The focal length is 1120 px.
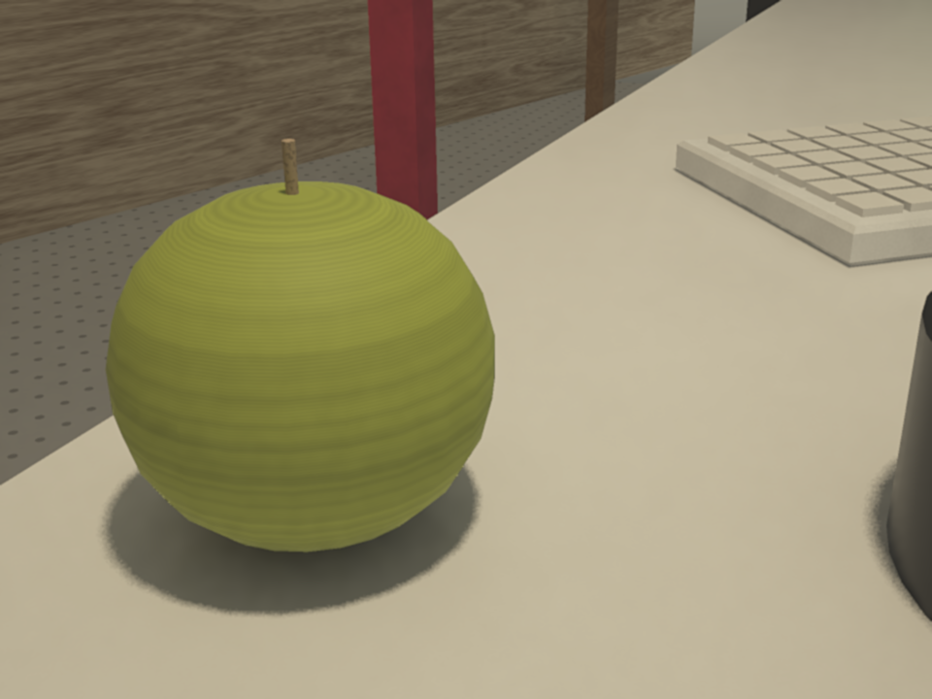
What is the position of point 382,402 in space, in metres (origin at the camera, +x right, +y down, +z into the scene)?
(-0.015, 0.009, 0.194)

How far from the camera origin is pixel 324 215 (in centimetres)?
20.4

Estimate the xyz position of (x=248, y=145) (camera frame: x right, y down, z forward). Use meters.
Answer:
(-0.634, -0.594, 3.252)

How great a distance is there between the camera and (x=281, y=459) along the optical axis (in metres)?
0.192

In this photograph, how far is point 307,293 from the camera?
192 millimetres

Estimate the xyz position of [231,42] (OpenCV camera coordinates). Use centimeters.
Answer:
(-65.3, -85.6, 311.5)

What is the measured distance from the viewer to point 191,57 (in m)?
3.032

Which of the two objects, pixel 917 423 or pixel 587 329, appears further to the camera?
pixel 587 329

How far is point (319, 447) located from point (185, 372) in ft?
0.086

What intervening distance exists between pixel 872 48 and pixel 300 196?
2.186ft

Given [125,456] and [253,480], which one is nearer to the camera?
[253,480]

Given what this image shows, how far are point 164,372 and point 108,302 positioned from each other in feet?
7.591

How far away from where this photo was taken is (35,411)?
193.2 cm

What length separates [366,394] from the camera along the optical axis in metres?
0.193

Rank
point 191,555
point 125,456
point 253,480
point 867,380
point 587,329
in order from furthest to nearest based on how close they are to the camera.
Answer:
point 587,329, point 867,380, point 125,456, point 191,555, point 253,480

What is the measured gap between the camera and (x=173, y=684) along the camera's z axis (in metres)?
0.192

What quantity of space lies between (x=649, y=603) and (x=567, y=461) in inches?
2.16

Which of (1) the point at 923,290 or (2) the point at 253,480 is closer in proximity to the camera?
(2) the point at 253,480

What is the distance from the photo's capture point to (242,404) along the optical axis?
0.190 m

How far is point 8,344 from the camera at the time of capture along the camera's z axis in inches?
86.49

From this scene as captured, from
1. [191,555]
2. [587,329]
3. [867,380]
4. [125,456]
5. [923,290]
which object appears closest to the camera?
[191,555]

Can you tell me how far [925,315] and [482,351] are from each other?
0.085m

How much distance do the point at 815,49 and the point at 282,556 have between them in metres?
0.661
